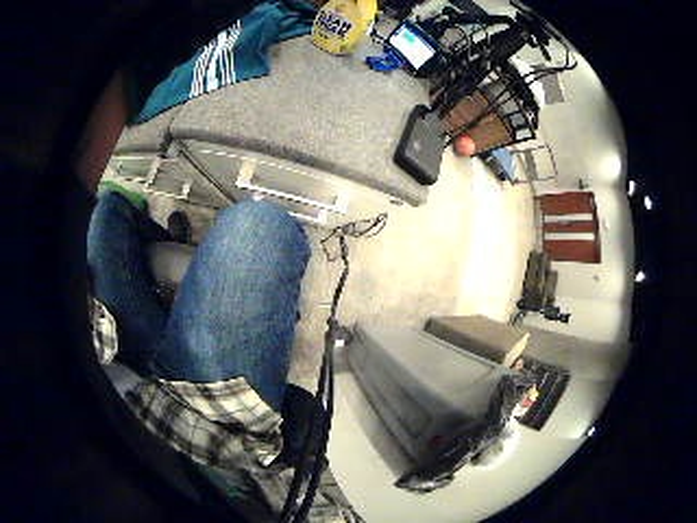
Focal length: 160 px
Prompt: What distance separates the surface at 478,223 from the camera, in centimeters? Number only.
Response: 124.5

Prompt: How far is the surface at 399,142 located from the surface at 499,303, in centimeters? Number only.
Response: 232.1

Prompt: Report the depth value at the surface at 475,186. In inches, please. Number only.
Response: 48.8

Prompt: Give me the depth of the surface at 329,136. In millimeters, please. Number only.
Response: 170

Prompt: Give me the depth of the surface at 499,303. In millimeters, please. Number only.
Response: 1529

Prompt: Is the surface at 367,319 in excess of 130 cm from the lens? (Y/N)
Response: N

